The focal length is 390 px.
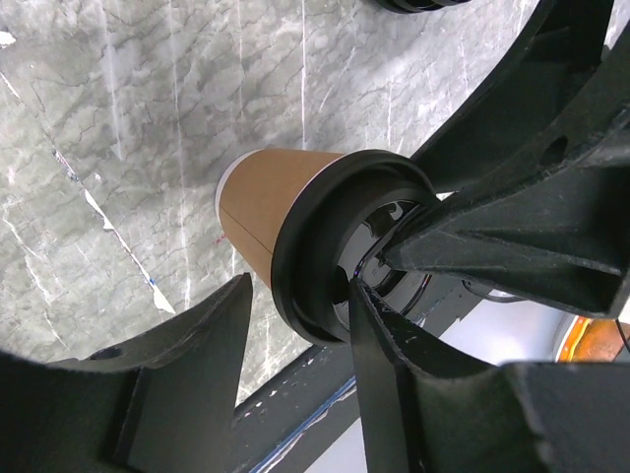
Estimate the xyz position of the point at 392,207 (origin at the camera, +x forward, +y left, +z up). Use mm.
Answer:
(146, -30, 12)

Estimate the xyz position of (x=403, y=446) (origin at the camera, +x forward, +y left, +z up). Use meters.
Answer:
(0.064, -0.015, -0.035)

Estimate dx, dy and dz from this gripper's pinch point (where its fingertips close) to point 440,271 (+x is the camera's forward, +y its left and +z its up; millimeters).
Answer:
(1, -55, 5)

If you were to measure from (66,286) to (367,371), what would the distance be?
0.17 metres

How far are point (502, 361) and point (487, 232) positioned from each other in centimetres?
54.8

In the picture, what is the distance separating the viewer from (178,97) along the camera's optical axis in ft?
0.63

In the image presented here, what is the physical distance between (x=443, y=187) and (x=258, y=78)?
116mm

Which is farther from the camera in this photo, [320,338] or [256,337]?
[256,337]

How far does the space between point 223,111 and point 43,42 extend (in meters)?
0.08

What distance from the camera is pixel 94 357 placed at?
0.242ft

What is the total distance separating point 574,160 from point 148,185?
0.18 meters

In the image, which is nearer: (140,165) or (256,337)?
(140,165)

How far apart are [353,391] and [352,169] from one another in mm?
276

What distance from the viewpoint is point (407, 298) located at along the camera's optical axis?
0.563 feet

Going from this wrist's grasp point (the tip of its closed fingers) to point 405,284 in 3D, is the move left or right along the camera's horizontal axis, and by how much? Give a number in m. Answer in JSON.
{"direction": "right", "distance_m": 0.045}

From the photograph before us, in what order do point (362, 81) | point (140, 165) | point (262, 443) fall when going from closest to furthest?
point (140, 165), point (362, 81), point (262, 443)

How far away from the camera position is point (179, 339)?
0.09 meters

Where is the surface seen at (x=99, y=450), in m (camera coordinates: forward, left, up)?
(0.053, 0.030, -0.029)

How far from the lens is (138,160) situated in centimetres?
19.0

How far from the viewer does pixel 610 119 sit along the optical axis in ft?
0.27

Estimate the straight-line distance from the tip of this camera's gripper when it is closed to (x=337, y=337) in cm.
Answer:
2.8

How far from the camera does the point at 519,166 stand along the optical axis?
11.0 cm

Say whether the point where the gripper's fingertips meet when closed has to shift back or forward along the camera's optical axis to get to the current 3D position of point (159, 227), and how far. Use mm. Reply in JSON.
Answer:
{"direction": "forward", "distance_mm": 58}

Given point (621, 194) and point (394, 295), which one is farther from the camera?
point (394, 295)

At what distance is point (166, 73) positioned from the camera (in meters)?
0.18

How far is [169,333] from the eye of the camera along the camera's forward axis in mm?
89

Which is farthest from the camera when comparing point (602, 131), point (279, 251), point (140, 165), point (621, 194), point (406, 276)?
point (140, 165)
